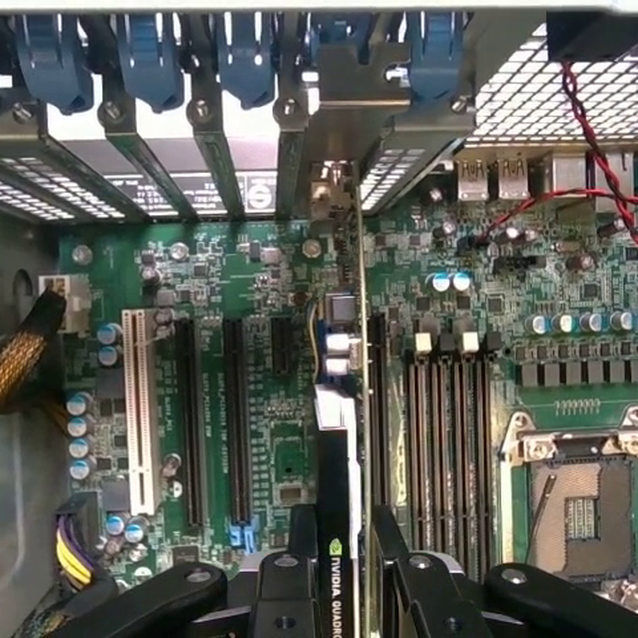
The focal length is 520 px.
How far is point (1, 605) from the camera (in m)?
0.184
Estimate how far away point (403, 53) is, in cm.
11.5
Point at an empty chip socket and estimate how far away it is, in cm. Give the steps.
Position in the image: (577, 505)
Edges: (584, 459), (584, 581)
Span in the image = 581 - 459 = 122 px
Physical span ≈ 5.7 cm
Distance from the camera = focal length * physical span / span in the image = 520 * 5.7 / 122 = 24.3 cm
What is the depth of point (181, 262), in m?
0.230
